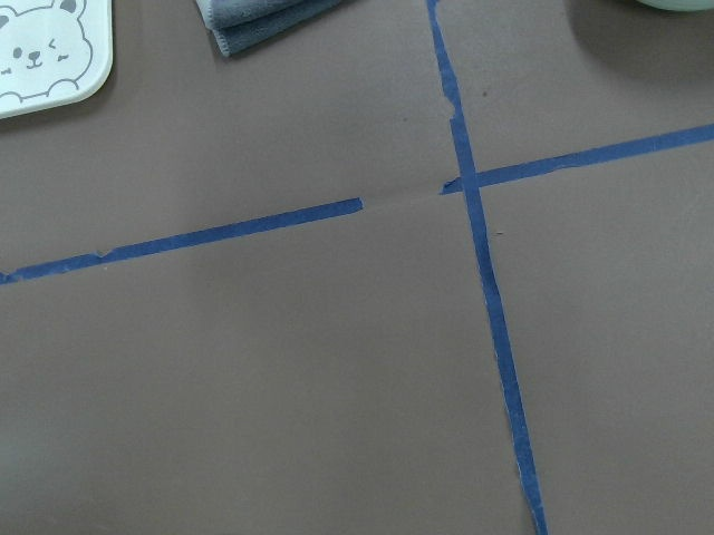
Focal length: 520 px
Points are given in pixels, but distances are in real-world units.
From pixel (38,47) to pixel (7,130) it is 7.1 cm.
In this image, the depth of pixel (7,130) is roughly 40.5 cm.
Weighing pixel (38,47) against pixel (488,188) for camera distance, the nearer is pixel (488,188).
